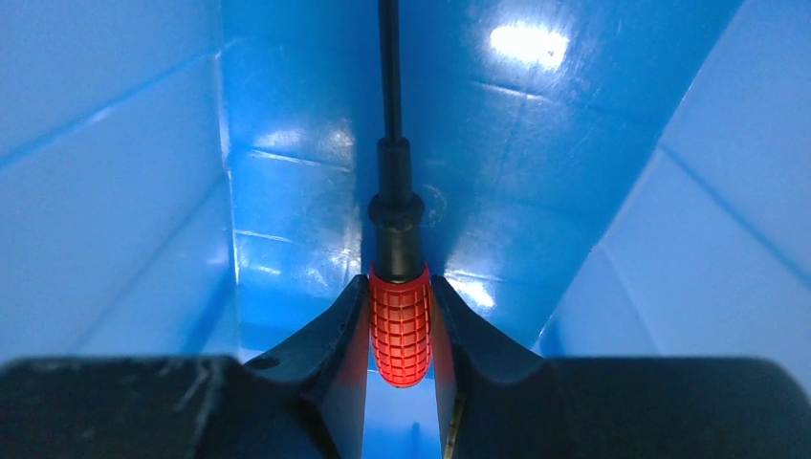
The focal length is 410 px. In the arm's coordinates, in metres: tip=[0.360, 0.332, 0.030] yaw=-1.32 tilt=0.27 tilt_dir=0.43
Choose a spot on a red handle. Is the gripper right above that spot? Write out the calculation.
Red handle: pixel (401, 300)
Where the gripper would land: (402, 282)
Error right in the image ≈ 0.001 m
Error up in the image ≈ 0.006 m (measured in the arm's xy plane; from this camera angle, the point appears below the landing spot)
Image right, in the arm's axes = (cos(yaw), sin(yaw)) = (cos(-1.32), sin(-1.32)) = (0.248, -0.969)
Image up, in the arm's axes = (-sin(yaw), cos(yaw)) = (0.969, 0.248)
Move = error right · image right + error up · image up = 0.001 · (0.248, -0.969) + 0.006 · (0.969, 0.248) = (0.006, 0.001) m
New position = tip + move = (0.360, 0.332) + (0.006, 0.001) = (0.366, 0.333) m
Distance to move = √(0.006² + 0.001²) = 0.006 m
Lined up (within 0.02 m)? 0.006 < 0.02, so yes
